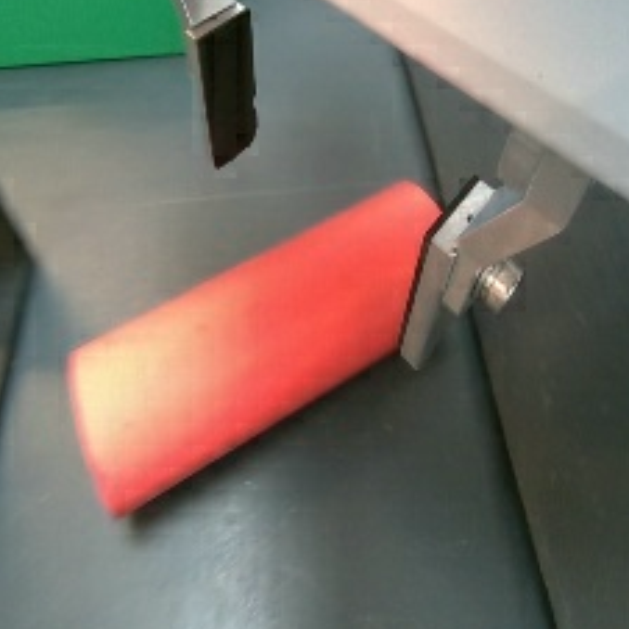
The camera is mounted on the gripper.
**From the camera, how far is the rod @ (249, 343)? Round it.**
Around 15 cm.

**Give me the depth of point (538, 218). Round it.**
10 cm or so.

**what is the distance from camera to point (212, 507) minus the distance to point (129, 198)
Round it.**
Depth difference is -7 cm.

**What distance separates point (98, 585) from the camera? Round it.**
The camera is 15 cm from point (98, 585).

